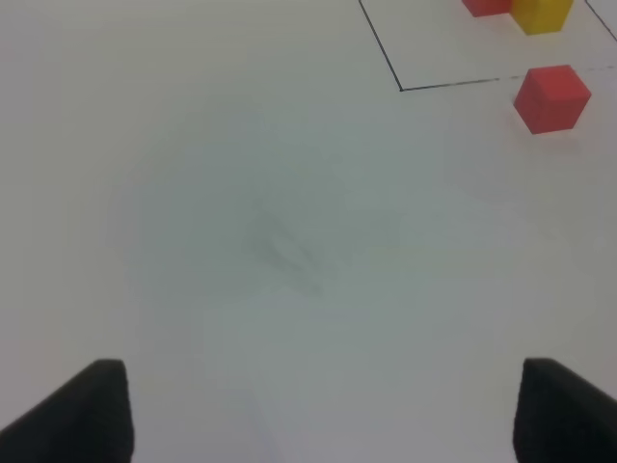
How wide does the red block at pixel <552, 97> measure? No need to be exact.
59 mm
I want to know how far the red block at pixel <552, 97> is from the camera. No need to be exact.
436 mm
